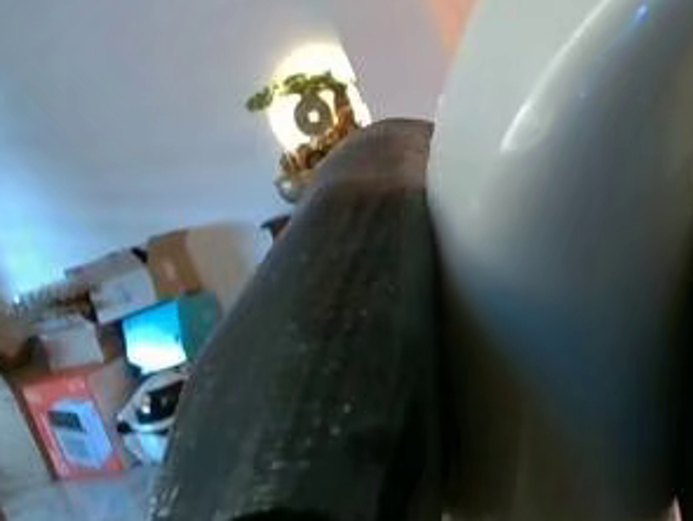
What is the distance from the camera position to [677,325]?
0.068m

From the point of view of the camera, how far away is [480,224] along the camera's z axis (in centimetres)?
6.6

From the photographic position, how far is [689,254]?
0.067m

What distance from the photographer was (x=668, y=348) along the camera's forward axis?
0.068 metres

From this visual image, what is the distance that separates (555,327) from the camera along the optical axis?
0.066 m

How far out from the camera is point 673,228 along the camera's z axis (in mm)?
64

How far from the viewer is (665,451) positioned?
0.073 m

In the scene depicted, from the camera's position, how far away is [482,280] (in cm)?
6.7
